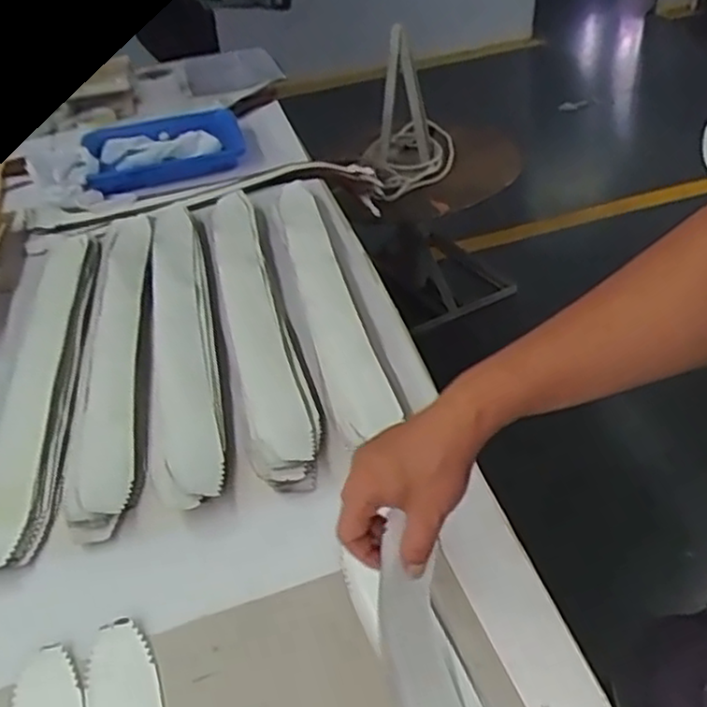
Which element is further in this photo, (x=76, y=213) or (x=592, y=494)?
(x=76, y=213)

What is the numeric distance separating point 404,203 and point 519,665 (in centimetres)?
125.9

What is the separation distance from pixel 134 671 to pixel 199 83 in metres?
1.299

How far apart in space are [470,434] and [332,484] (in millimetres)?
238

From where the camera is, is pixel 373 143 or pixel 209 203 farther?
pixel 373 143

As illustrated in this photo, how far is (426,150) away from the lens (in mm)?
1980

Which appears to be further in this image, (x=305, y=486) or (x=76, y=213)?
(x=76, y=213)

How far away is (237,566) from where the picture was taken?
1.969 feet

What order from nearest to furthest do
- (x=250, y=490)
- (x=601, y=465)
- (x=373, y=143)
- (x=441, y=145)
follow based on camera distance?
(x=601, y=465) < (x=250, y=490) < (x=373, y=143) < (x=441, y=145)

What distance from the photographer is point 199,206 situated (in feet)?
3.540

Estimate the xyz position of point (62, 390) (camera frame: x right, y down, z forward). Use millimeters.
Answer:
(-320, 41, 798)

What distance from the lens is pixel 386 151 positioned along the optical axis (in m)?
1.889

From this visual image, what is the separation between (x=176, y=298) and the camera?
87.6 cm

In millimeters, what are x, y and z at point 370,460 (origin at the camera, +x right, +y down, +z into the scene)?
(12, 72, 491)

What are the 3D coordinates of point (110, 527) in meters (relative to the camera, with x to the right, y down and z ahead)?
(-0.214, 0.154, 0.641)

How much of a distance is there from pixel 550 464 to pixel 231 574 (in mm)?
272

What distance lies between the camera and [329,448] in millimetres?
698

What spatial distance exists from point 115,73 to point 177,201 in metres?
0.527

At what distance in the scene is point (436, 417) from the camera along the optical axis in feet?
1.560

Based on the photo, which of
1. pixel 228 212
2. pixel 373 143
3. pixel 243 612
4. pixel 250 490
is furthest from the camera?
pixel 373 143

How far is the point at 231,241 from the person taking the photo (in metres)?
0.917

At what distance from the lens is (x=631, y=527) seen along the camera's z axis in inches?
20.34

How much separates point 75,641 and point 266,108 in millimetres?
1030
